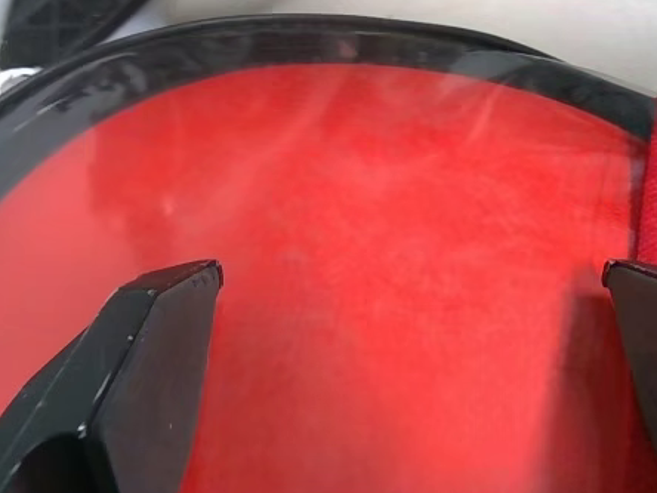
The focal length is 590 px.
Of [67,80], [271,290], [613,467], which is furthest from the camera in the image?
[67,80]

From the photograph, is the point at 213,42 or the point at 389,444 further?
the point at 213,42

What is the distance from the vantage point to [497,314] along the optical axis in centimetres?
10.7

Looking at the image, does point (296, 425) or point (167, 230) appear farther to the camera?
point (167, 230)

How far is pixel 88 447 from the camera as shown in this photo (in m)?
0.060

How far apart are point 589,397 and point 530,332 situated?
0.015m

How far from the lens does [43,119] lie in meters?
0.149

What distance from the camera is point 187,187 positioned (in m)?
0.138

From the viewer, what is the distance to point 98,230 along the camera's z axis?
13.1cm

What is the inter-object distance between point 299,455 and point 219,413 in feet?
0.052

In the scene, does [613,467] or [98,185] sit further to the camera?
[98,185]

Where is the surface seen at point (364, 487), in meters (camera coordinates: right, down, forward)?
(0.006, 0.038, 0.092)

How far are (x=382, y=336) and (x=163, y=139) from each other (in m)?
0.078

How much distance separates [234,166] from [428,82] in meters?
0.053

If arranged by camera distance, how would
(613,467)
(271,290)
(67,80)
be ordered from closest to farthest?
(613,467) → (271,290) → (67,80)

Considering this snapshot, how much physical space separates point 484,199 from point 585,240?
0.90 inches

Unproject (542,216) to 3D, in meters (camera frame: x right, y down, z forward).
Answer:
(0.045, -0.006, 0.119)

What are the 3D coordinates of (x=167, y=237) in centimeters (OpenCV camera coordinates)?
(-3.4, -0.2, 12.8)

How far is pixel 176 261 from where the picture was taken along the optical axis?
12.3 centimetres

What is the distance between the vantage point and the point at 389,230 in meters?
0.123

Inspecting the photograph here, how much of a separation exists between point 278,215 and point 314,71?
0.048 m

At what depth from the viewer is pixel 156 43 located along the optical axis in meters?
0.156

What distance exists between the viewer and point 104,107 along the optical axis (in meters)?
0.152
